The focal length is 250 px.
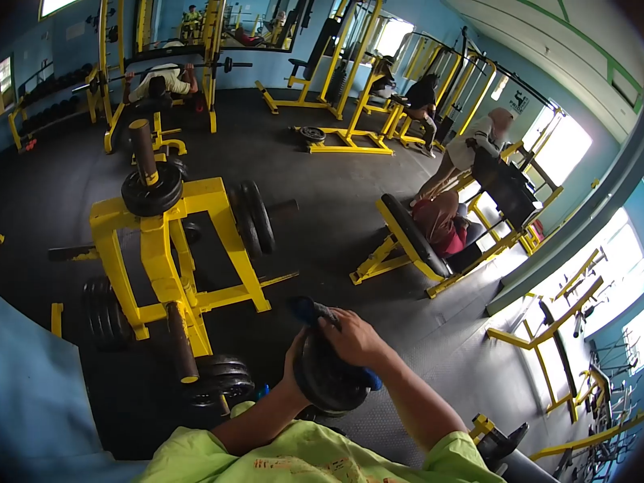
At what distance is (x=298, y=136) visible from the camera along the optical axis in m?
2.495

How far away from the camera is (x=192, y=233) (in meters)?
1.158

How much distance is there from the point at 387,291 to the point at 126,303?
165.3cm

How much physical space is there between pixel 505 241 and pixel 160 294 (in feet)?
8.023

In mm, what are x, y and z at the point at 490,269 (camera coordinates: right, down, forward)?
(1978, 323, 2402)

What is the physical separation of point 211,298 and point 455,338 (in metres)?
1.826

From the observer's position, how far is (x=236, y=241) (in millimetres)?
760

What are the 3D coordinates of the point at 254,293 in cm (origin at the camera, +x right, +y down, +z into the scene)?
(-31.1, 24.2, 110.3)

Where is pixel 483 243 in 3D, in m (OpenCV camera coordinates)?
(1.960, 0.013, 2.550)

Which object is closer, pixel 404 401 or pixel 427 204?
pixel 404 401

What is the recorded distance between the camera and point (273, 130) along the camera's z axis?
251.4 centimetres

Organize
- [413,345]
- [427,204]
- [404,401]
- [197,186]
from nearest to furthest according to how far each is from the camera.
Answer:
[404,401]
[197,186]
[427,204]
[413,345]

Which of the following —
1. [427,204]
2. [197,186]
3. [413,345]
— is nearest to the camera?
[197,186]

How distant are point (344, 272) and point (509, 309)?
6.898ft

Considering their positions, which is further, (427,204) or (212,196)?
(427,204)

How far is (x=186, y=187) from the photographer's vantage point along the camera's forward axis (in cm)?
54.6

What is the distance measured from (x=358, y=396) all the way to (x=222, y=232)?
1.904 feet

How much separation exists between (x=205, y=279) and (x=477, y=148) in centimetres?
243.1

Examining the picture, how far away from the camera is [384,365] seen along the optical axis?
327 millimetres

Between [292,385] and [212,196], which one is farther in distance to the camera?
[212,196]

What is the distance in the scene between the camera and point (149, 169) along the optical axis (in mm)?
428

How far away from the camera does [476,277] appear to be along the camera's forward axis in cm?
220.5

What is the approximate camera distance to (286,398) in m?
0.320
